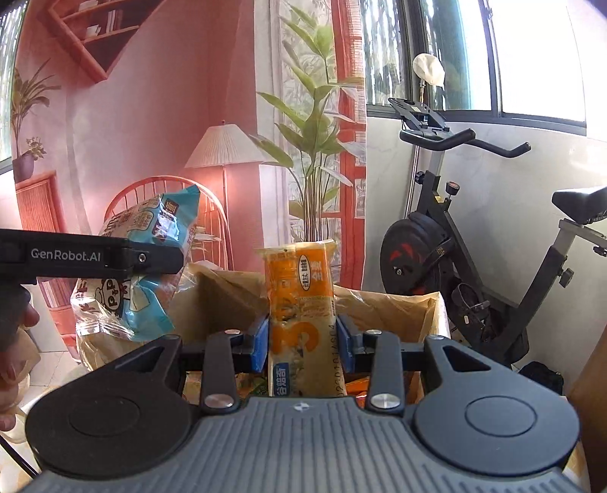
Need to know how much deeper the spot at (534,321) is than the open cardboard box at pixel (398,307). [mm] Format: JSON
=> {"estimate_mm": 555}
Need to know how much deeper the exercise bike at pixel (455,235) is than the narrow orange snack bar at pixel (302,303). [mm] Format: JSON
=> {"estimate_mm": 779}
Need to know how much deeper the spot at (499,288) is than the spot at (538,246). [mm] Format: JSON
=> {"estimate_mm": 218}
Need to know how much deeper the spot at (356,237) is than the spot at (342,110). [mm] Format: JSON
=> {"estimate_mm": 188}
